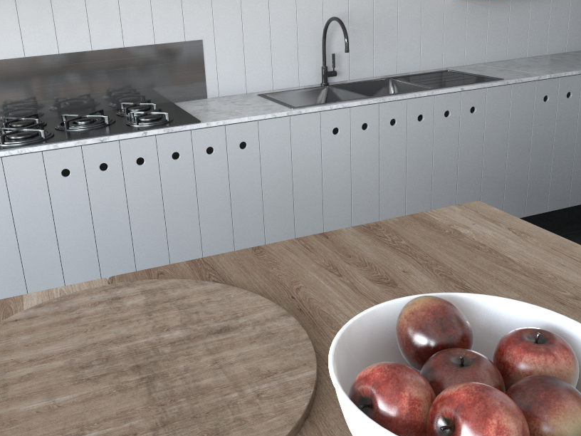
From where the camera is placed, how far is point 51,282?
2608 mm

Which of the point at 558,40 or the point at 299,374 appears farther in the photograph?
the point at 558,40

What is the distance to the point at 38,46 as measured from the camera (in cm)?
281

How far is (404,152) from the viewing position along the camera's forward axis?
10.2 ft

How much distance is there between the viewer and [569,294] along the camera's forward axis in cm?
116

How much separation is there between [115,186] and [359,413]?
2.14 meters

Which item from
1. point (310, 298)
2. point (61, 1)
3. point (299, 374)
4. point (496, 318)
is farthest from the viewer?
point (61, 1)

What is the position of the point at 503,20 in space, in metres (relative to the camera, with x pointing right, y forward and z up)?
(1.26, 3.79, 1.18)

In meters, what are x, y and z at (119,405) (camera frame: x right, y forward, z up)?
(-0.24, 0.87, -0.26)

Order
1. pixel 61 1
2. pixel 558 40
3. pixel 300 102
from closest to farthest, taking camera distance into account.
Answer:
1. pixel 61 1
2. pixel 300 102
3. pixel 558 40

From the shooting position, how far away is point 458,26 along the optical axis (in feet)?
12.1

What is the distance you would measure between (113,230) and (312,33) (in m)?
1.52

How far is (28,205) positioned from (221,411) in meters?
1.90

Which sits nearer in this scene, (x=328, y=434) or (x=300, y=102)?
(x=328, y=434)

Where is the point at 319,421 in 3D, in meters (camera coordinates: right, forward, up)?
(0.04, 0.86, -0.27)

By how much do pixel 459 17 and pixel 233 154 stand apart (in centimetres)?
176

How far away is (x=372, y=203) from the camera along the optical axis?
10.3ft

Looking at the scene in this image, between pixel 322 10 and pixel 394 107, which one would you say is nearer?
pixel 394 107

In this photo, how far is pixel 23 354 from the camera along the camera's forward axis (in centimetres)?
100

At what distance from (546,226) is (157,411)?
3246 millimetres

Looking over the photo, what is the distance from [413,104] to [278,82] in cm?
74

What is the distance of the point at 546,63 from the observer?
12.1ft

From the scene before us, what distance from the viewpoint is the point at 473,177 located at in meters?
3.34
